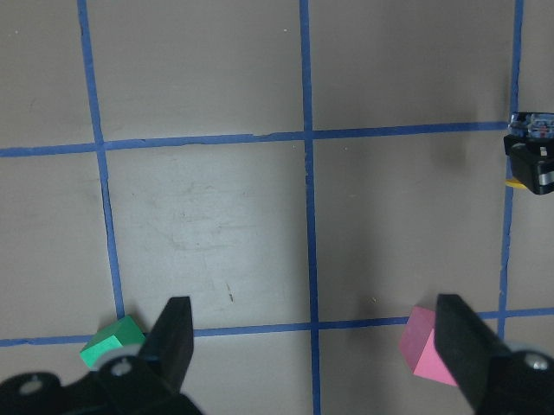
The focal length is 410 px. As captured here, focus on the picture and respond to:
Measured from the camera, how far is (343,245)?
0.49 meters

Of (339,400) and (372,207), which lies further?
(339,400)

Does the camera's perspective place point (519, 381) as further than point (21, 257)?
No

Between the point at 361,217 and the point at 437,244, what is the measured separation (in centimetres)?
10.1

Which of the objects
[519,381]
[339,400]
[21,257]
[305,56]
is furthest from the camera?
[339,400]

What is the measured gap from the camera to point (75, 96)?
0.45 metres

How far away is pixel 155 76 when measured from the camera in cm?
45.1

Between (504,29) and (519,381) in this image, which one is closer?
(519,381)

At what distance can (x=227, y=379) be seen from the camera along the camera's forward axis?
0.52 m

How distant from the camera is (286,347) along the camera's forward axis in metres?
0.52

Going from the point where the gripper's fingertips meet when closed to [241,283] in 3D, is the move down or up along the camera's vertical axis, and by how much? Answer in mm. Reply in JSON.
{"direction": "down", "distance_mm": 56}

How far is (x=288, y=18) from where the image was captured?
44.4cm

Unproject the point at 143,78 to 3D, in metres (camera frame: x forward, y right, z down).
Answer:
(0.451, -0.157, -0.143)

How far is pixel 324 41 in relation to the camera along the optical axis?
449mm

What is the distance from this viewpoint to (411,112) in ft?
1.53

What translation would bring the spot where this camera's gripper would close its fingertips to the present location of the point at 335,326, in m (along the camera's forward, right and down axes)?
(0.354, 0.054, 0.114)

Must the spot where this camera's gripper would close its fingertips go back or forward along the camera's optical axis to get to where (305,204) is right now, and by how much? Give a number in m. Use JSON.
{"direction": "forward", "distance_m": 0.324}

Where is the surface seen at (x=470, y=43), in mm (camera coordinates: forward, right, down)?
(454, 210, -184)

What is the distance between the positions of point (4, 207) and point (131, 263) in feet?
0.52

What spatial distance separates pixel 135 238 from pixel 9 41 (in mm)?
254

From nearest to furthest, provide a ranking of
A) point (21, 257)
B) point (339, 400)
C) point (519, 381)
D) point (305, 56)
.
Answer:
point (519, 381) → point (305, 56) → point (21, 257) → point (339, 400)

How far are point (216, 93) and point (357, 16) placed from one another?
6.96 inches

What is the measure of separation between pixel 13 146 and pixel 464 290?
566mm

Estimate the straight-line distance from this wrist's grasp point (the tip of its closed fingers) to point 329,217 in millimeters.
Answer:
331

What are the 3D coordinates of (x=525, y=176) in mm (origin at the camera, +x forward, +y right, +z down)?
(376, 225, -28)

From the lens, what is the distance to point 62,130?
459 millimetres

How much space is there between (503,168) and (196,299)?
0.40 m
